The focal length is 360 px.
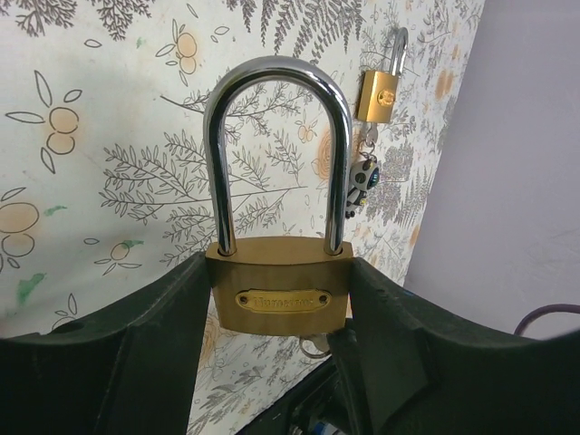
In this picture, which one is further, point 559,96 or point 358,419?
point 559,96

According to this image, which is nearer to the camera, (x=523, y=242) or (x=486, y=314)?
(x=523, y=242)

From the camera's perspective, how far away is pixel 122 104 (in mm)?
137

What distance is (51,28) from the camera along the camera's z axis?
0.111 meters

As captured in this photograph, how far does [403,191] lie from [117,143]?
39.8 centimetres

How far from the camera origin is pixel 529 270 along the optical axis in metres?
0.551

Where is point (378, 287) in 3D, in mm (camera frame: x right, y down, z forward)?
(28, 20, 105)

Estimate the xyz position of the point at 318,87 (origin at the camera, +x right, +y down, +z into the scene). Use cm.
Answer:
(1.1, -4.1, 11.0)

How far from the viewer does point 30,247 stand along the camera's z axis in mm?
125

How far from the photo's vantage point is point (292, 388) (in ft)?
1.176

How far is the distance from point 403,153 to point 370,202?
0.293 feet

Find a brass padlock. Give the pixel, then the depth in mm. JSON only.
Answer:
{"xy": [282, 294], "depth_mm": 136}

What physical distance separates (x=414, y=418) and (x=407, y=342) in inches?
0.62

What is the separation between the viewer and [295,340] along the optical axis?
0.332 m

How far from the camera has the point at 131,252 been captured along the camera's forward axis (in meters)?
0.160

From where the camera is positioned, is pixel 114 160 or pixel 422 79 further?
pixel 422 79

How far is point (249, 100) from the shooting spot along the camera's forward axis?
19.1 cm

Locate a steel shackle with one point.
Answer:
[276,82]

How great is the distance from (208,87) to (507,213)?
55.7 cm
